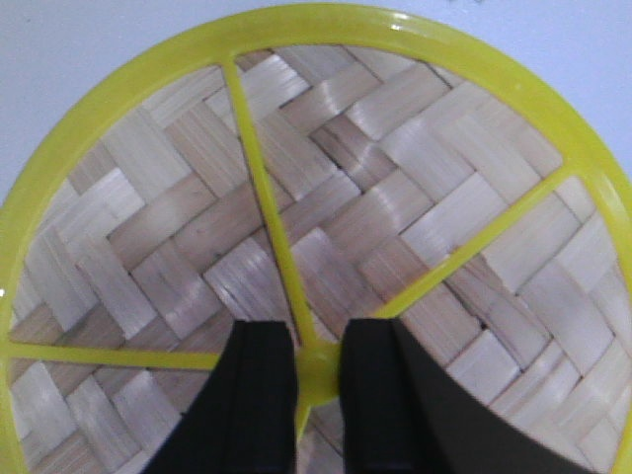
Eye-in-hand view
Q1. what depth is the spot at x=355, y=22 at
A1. The depth is 17.5 centimetres.

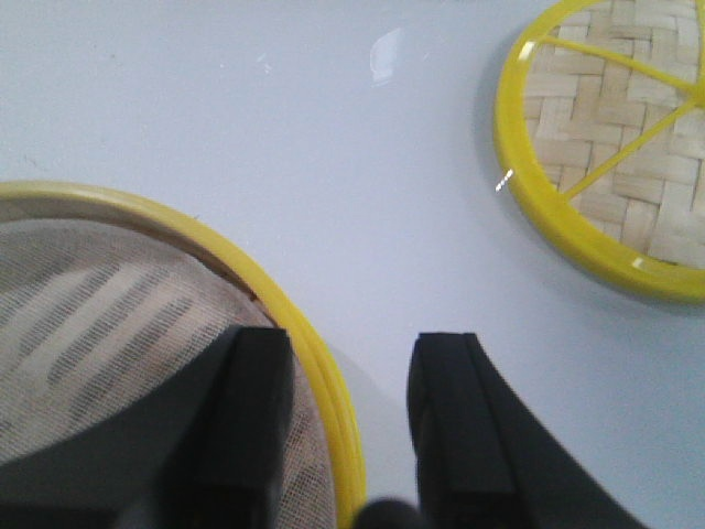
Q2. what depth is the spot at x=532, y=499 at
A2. The depth is 6.8 centimetres.

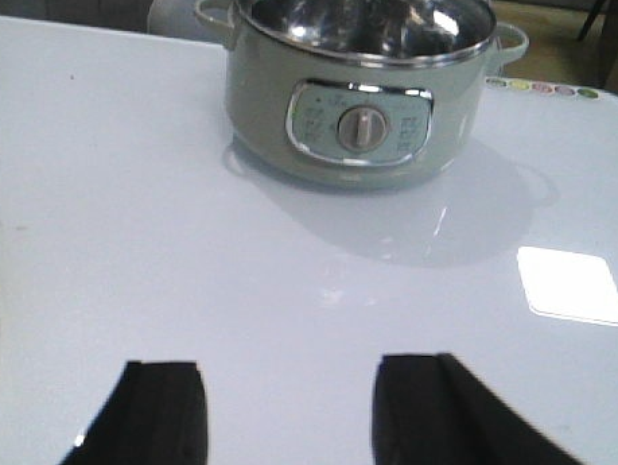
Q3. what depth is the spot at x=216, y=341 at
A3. The depth is 46.4 centimetres.

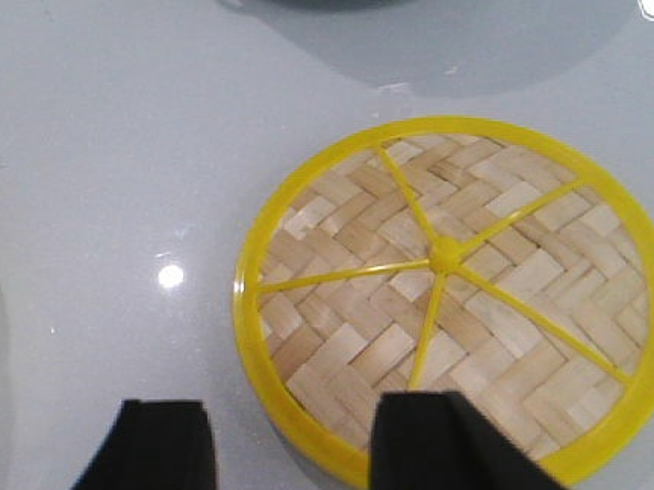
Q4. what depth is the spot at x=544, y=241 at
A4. The depth is 37.9 centimetres.

